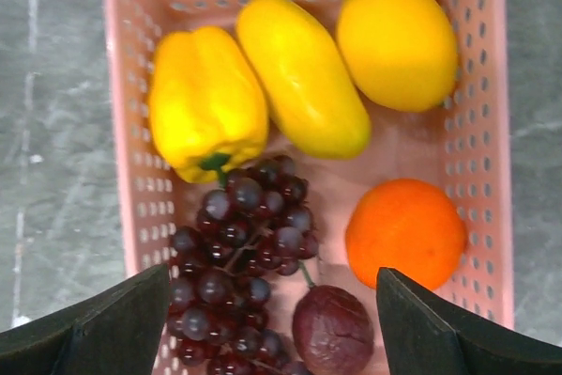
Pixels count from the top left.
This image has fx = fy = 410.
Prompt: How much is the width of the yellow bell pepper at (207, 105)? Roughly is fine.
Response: 68 mm

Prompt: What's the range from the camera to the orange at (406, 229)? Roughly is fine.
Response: 235 mm

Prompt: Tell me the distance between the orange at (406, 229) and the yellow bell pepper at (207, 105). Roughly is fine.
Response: 134 mm

